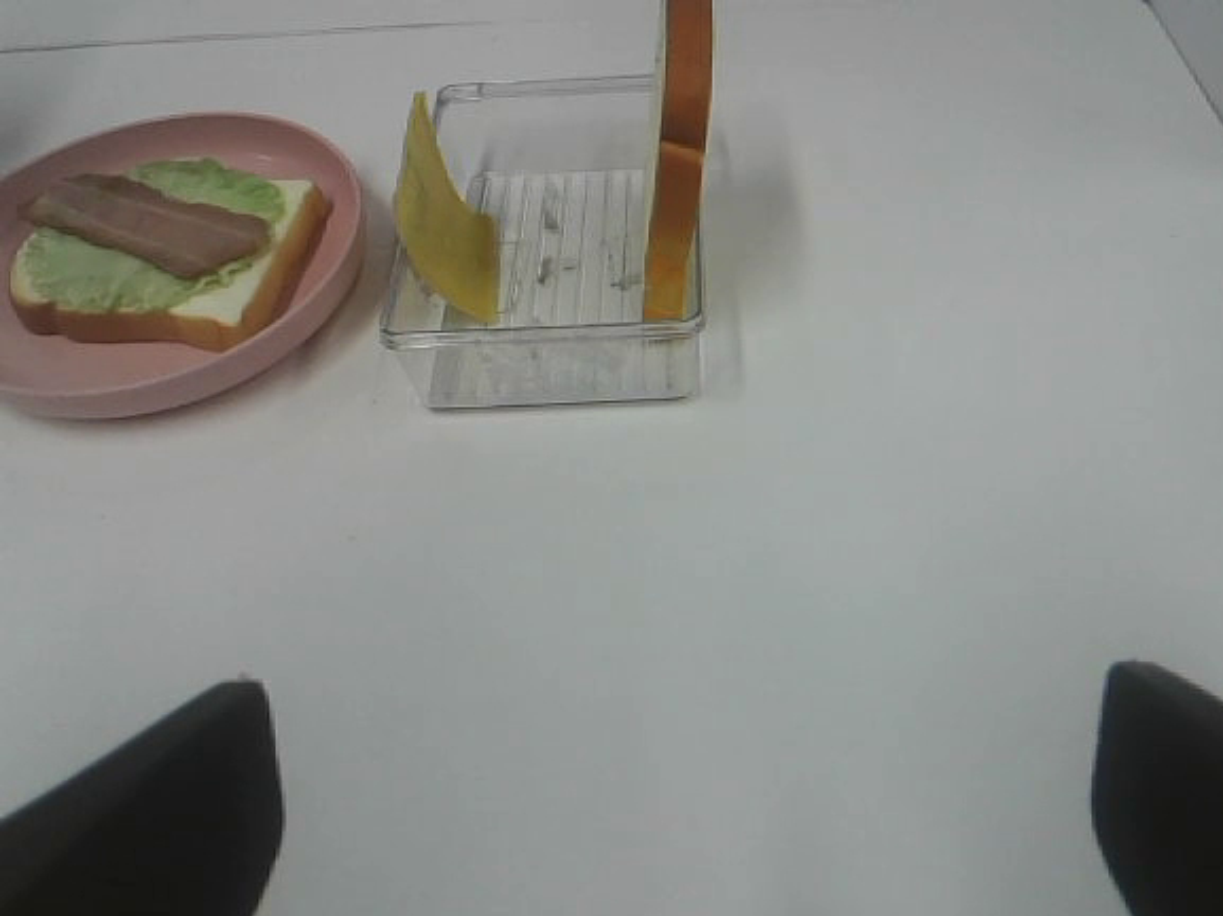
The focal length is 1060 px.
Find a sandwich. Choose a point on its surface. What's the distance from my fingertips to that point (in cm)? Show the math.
Where the fingertips would meet: at (680, 747), depth ≈ 12.0 cm
Sandwich: at (176, 249), depth ≈ 49.6 cm
Ahead = object depth - fingertip depth = 49.6 - 12.0 = 37.6 cm
Right of the fingertips ≈ -23.3 cm
Down from the fingertips ≈ -13.5 cm
Straight-line distance = sqrt(ahead^2 + right^2 + down^2) = sqrt(37.6^2 + (-23.3)^2 + (-13.5)^2) = 46.2 cm
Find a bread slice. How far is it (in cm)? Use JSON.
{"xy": [223, 316], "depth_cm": 47.7}
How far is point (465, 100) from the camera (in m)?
0.543
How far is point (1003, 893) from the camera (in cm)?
32.1
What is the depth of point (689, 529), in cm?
41.6
